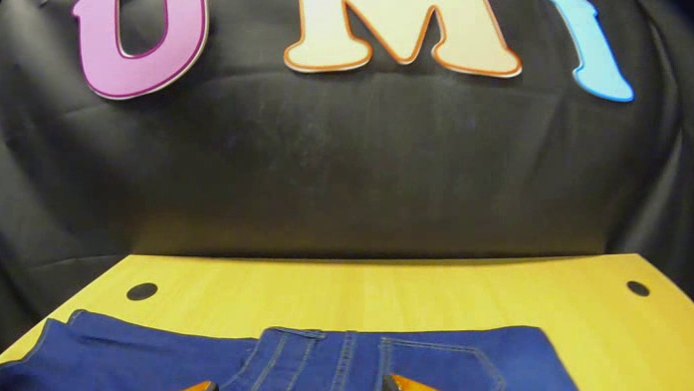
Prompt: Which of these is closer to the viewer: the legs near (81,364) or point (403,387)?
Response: point (403,387)

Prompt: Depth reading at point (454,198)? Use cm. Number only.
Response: 50.1

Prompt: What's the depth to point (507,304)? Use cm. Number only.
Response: 40.0

